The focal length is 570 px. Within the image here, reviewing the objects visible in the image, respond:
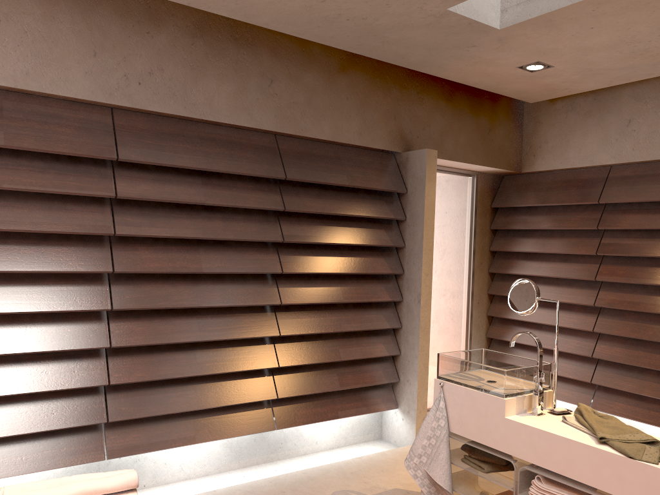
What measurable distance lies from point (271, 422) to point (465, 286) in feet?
7.27

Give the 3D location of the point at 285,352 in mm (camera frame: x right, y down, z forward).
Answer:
(-271, 647, 3511)

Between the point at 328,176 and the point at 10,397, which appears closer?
the point at 10,397

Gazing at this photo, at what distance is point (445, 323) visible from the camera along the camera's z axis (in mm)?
4764

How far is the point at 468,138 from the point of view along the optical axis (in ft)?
14.6

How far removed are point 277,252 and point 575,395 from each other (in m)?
2.57

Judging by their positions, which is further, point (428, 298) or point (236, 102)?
point (428, 298)

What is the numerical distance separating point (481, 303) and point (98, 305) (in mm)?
3269

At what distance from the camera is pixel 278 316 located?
11.5 ft

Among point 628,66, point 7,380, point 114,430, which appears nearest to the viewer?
point 7,380

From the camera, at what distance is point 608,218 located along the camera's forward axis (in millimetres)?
4169

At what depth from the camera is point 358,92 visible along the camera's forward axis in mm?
3830

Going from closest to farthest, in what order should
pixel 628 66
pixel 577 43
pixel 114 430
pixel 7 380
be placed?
pixel 7 380 → pixel 114 430 → pixel 577 43 → pixel 628 66

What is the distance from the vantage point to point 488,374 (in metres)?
2.55

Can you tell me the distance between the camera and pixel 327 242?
11.9 ft

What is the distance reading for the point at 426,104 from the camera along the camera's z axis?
4188mm

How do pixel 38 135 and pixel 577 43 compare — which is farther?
pixel 577 43

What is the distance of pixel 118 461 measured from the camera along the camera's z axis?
3.09 meters

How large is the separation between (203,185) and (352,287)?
3.99ft

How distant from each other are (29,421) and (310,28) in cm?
244

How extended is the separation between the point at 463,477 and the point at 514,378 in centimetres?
67

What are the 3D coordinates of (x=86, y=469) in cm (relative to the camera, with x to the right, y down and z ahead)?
(-128, 116, 300)

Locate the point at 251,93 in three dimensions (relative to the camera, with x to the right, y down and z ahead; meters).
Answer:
(-0.46, -0.91, 3.38)
